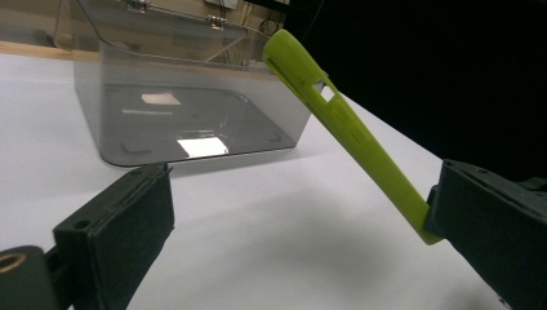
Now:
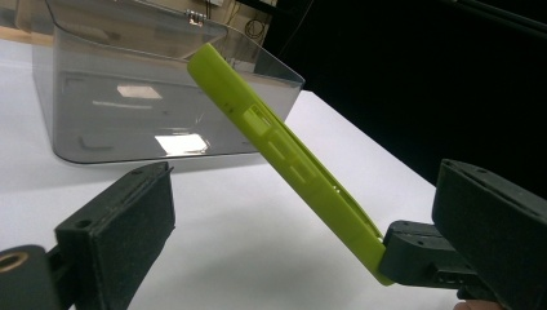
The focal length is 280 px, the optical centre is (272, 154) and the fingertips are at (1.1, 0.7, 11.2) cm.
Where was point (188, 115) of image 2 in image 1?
[215, 117]
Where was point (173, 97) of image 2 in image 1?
[200, 100]
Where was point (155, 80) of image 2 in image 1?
[185, 85]
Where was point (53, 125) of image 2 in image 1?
[100, 133]
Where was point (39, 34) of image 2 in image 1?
[79, 51]
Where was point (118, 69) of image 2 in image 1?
[152, 77]
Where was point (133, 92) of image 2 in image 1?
[166, 98]
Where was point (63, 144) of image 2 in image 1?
[109, 149]
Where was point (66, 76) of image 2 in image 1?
[106, 88]
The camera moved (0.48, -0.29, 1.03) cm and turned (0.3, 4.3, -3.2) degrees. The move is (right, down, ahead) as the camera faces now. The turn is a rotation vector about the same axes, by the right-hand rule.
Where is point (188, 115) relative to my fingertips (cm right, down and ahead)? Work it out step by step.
Match in image 1: (215, 117)
Lens distortion: small
Corrected for the turn = (215, 117) rotated by (-0.3, -4.3, 3.2) degrees = (195, 114)
Shift in x = 195 - 188 = 7 px, too small to triangulate
Depth ≈ 24.2 cm
Right of the camera = (x - centre x) × depth / focal length = (188 - 272) × 24.2 / 280 = -7.3 cm
Down from the camera = (y - centre y) × depth / focal length = (115 - 154) × 24.2 / 280 = -3.4 cm
Offset = (right, down, depth) - fingertips = (-7.3, -3.4, 24.2) - (1.1, 0.7, 11.2) = (-8.4, -4.1, 13.0) cm
Between the fingers? no
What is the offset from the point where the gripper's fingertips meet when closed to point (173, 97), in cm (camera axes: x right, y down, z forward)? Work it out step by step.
Match in image 1: (200, 100)
Lens distortion: small
Corrected for the turn = (200, 100) rotated by (-0.3, -4.3, 3.2) degrees = (180, 96)
Shift in x = 180 - 173 = 7 px, too small to triangulate
Depth ≈ 22.1 cm
Right of the camera = (x - centre x) × depth / focal length = (173 - 272) × 22.1 / 280 = -7.8 cm
Down from the camera = (y - centre y) × depth / focal length = (97 - 154) × 22.1 / 280 = -4.5 cm
Offset = (right, down, depth) - fingertips = (-7.8, -4.5, 22.1) - (1.1, 0.7, 11.2) = (-8.9, -5.2, 10.9) cm
Between the fingers? no
